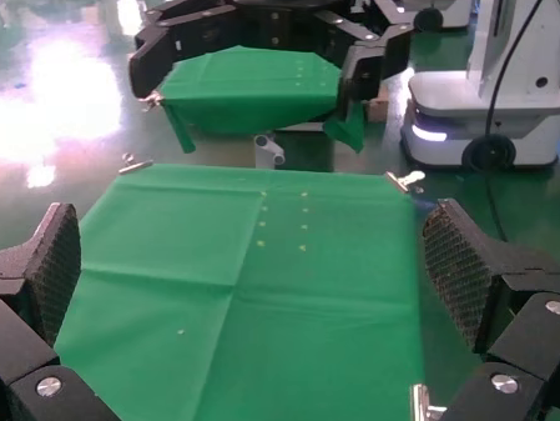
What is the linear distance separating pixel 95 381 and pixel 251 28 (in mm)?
527

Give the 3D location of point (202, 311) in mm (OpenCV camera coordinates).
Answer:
(-112, 144, 773)

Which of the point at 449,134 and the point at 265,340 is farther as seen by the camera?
the point at 449,134

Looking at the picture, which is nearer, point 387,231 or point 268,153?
point 387,231

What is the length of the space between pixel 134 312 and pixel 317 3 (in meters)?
0.583

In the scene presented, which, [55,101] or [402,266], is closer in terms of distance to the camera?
[402,266]

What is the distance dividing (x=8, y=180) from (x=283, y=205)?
1.767 meters

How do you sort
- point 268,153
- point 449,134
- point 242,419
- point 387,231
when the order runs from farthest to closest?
point 449,134 > point 268,153 > point 387,231 > point 242,419

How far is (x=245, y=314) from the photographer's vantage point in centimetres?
77.3

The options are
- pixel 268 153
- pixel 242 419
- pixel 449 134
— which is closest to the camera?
pixel 242 419

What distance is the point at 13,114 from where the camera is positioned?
282.1cm

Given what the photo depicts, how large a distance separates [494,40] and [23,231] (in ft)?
6.237

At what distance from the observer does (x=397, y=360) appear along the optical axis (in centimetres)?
71.0

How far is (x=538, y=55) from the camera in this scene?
79.93 inches

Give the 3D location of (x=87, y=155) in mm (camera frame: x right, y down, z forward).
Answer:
(-917, -261, 2497)

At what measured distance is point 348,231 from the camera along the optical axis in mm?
939

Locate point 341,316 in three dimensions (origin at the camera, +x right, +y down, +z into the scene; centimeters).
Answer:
(8.2, 14.6, 77.2)

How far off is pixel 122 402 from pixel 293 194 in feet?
1.684

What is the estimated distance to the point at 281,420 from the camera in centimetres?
63.4

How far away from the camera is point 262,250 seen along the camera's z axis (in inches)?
35.11

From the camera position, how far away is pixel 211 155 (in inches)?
70.92

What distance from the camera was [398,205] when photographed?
1.006m

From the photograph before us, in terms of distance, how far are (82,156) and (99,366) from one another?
1981 millimetres
